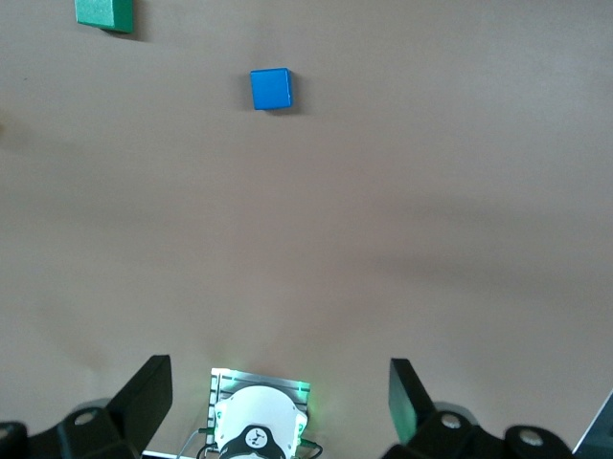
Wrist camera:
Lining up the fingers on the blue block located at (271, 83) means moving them 4 cm left and 22 cm up.
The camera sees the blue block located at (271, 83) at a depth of 49 cm.
